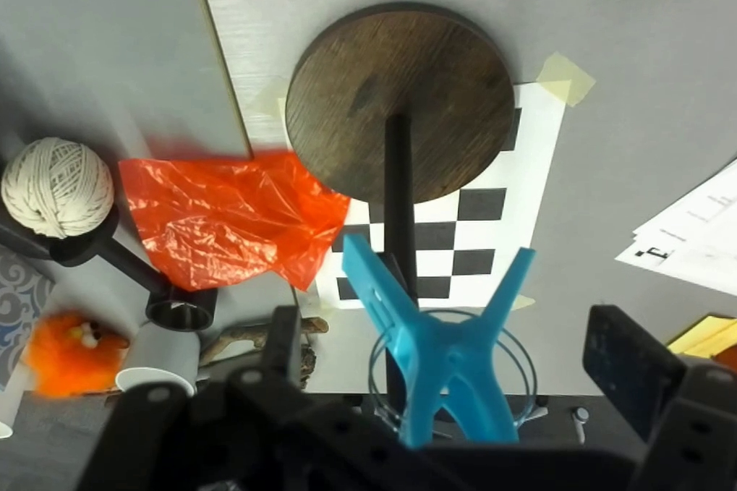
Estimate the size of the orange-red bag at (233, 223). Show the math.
Actual span ≈ 18.6 cm
Endpoints: (137, 228), (344, 218)
Apparent span = √((344 - 137)² + (228 - 218)²) = 207 px
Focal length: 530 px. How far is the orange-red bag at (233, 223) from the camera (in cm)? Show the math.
Distance from the camera = focal length · actual span / apparent span = 530 · 18.6 / 207 = 47.6 cm
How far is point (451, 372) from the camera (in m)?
0.18
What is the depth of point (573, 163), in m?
0.43
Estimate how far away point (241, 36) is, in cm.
37.1
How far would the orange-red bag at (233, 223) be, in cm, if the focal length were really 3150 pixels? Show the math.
Distance from the camera = focal length · actual span / apparent span = 3150 · 18.6 / 207 = 283.0 cm
